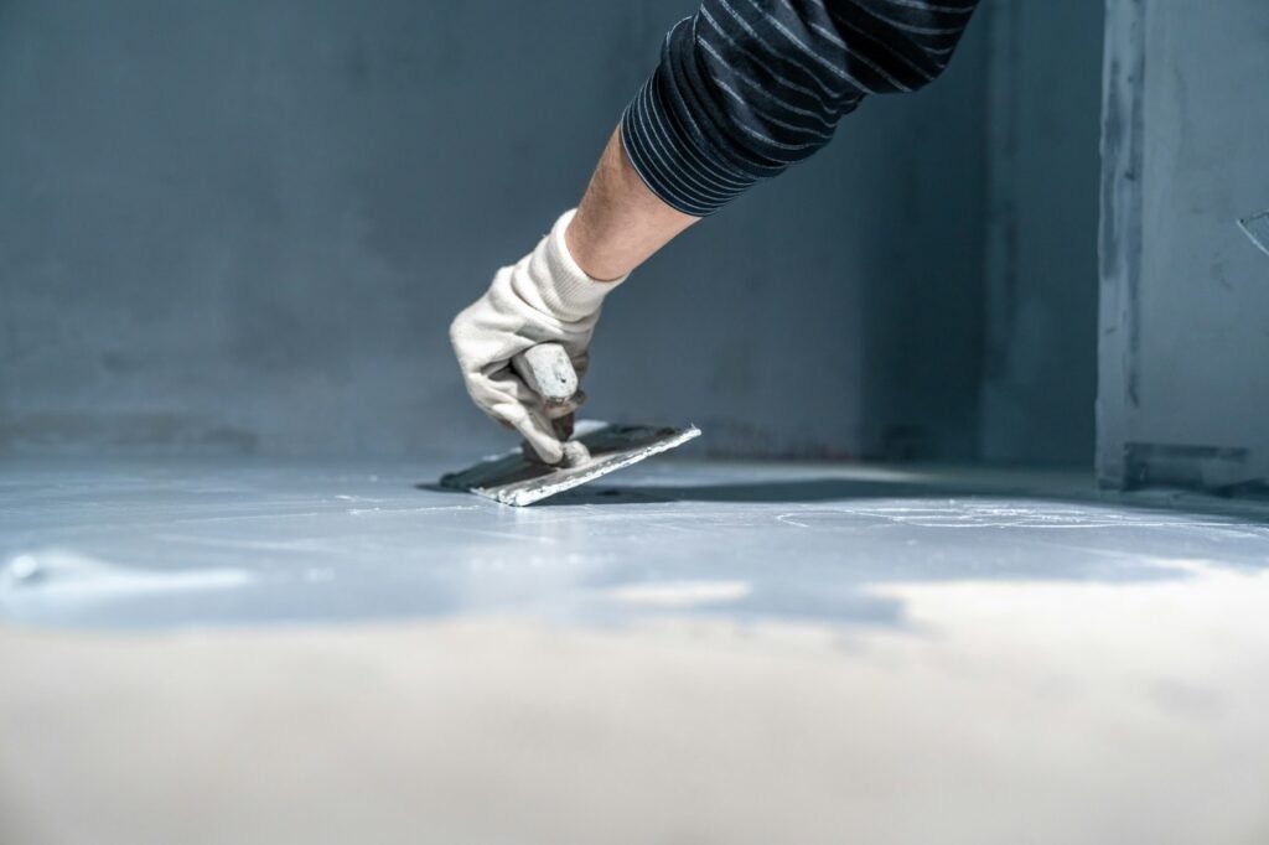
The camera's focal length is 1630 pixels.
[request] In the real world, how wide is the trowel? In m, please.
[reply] 0.13 meters.
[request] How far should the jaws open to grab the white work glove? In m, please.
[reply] 0.12 meters.
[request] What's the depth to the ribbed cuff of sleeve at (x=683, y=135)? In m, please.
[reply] 1.24 meters.
